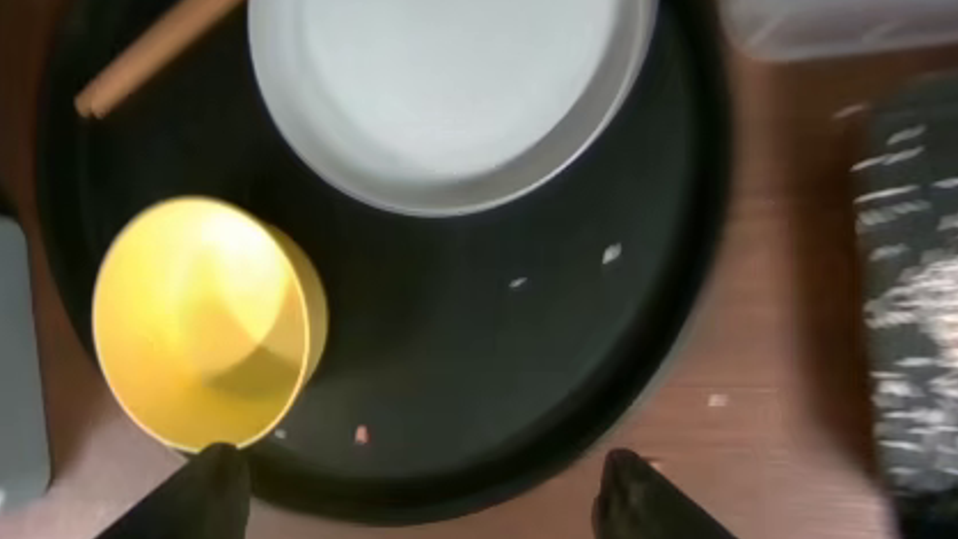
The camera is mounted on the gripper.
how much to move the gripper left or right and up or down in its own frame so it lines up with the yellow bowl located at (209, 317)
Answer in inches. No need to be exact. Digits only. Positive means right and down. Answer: [-4, 6]
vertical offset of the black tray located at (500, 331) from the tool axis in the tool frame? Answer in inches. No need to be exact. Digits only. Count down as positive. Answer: 5
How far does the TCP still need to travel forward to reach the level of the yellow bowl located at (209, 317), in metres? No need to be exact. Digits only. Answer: 0.27
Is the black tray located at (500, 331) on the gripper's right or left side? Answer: right
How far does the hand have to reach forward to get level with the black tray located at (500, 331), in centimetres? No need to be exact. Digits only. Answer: 23
